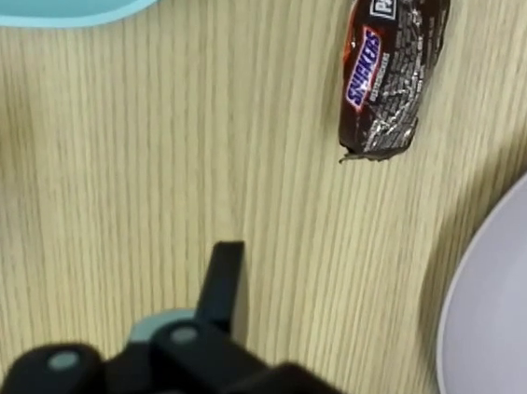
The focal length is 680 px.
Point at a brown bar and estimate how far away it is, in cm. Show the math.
Pixel: (404, 19)
Opposite edges: (352, 3), (448, 18)
Span in pixels = sqrt((448 - 352)^2 + (18 - 3)^2) = 97 px
Physical span: about 3.7 cm
Depth = focal length * physical span / span in pixels = 680 * 3.7 / 97 = 25.9 cm
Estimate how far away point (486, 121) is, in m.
0.296
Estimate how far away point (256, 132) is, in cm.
29.7
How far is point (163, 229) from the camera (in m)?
0.316
